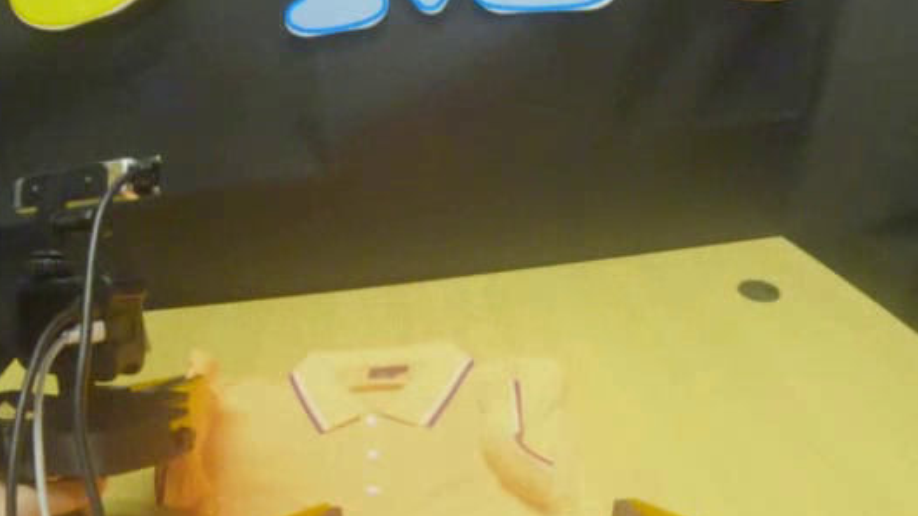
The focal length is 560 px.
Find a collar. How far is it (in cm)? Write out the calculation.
Position in the image: (431, 367)
Edges: (297, 395), (463, 381)
Apparent span = √((463 - 297)² + (395 - 381)²) = 167 px
Real span ≈ 15.6 cm
Distance from the camera = focal length · real span / apparent span = 560 · 15.6 / 167 = 52.3 cm
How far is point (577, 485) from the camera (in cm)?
38.6
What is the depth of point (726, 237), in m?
0.74
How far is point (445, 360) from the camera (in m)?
0.53
